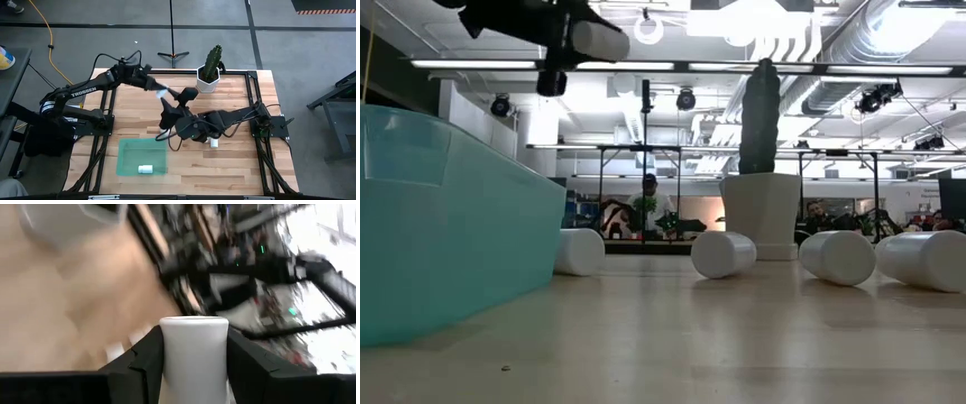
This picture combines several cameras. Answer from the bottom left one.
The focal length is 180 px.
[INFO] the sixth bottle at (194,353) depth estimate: 8.7 cm
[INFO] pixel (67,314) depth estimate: 33.6 cm
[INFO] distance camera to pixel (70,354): 32.1 cm
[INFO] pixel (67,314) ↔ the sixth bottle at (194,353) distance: 33.0 cm
